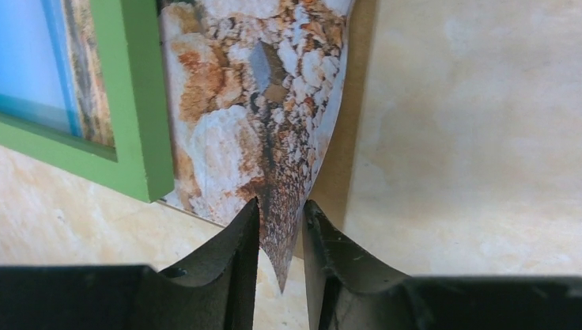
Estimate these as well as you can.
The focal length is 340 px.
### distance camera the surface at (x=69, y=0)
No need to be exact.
186 mm

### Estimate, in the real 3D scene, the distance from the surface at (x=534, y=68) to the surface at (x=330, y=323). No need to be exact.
103 mm

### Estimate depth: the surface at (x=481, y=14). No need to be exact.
112 mm

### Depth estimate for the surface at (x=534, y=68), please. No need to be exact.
111 mm

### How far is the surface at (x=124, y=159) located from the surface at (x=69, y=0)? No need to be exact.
98 mm

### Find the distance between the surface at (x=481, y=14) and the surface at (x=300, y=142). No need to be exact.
80 mm

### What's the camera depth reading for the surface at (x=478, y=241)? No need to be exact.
141 mm

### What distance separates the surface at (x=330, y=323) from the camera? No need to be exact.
75 mm

